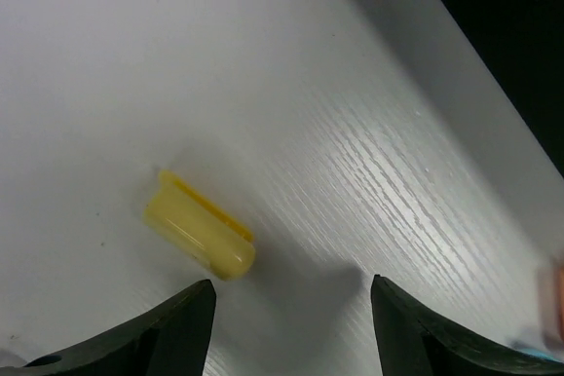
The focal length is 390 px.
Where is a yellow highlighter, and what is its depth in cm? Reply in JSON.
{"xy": [179, 213], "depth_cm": 13.2}
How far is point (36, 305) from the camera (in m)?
0.14
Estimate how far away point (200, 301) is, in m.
0.13
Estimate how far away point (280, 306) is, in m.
0.15
